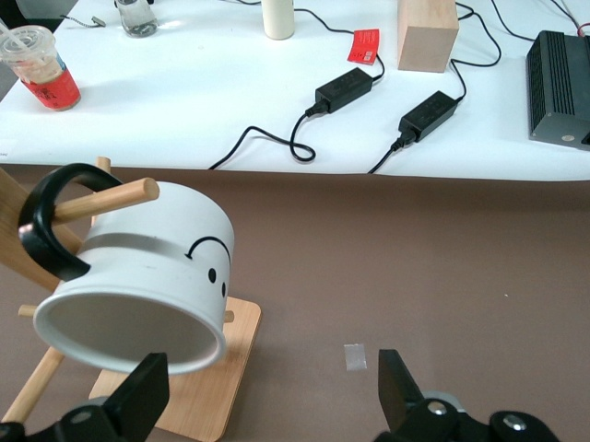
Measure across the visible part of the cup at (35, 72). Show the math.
Physical size ≈ 8.0 cm
Edges: (24, 83), (57, 52)
Size in the image = √((57 - 24)² + (83 - 52)²) = 45 px
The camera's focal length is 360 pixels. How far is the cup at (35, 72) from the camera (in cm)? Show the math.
Depth = focal length × physical size / size in the image = 360 × 8.0 / 45 = 64.0 cm
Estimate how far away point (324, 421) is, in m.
0.396
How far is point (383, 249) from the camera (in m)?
0.508
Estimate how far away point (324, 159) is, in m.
0.608
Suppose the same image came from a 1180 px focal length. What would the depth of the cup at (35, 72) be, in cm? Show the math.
Depth = focal length × physical size / size in the image = 1180 × 8.0 / 45 = 209.8 cm
